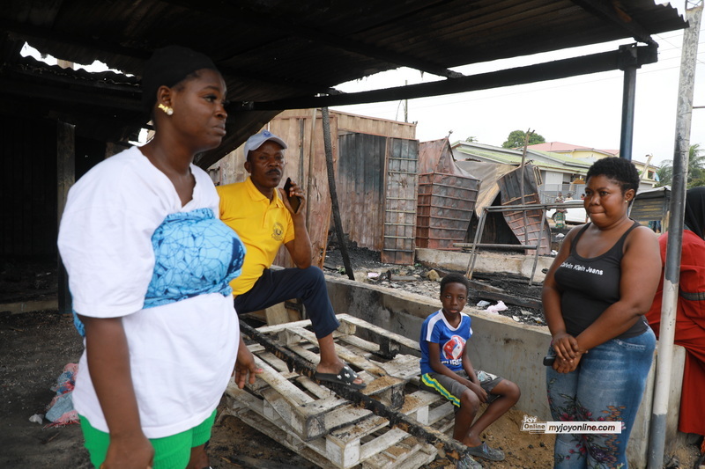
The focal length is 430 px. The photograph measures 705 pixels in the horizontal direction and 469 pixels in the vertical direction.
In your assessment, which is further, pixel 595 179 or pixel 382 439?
pixel 382 439

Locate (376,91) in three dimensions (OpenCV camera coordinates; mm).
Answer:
(199, -1173, 3518)

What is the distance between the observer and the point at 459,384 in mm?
2932

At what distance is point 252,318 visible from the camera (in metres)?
5.49

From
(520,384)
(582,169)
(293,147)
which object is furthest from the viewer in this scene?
(582,169)

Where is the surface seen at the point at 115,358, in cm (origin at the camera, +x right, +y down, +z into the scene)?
(-58, 30, 104)

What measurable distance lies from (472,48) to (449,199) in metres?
9.57

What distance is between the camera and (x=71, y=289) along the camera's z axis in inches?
40.5

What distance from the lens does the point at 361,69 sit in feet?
11.1

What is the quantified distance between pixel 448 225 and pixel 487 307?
19.5 ft

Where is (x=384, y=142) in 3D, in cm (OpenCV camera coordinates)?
(85, -243, 1126)

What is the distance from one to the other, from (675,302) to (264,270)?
8.17 feet

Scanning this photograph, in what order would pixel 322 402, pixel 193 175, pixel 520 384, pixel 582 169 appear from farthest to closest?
pixel 582 169 > pixel 520 384 > pixel 322 402 > pixel 193 175

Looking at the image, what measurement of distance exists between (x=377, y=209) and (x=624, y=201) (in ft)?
30.3

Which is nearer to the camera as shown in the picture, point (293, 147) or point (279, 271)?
point (279, 271)

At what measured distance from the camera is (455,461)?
2238 mm

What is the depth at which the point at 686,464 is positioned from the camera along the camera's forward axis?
302 cm

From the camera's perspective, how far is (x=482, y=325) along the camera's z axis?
3.83 m

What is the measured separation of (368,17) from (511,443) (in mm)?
3120

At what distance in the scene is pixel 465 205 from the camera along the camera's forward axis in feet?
41.2

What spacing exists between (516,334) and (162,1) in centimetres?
336

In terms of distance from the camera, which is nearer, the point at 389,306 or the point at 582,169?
the point at 389,306

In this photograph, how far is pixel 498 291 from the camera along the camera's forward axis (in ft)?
24.5
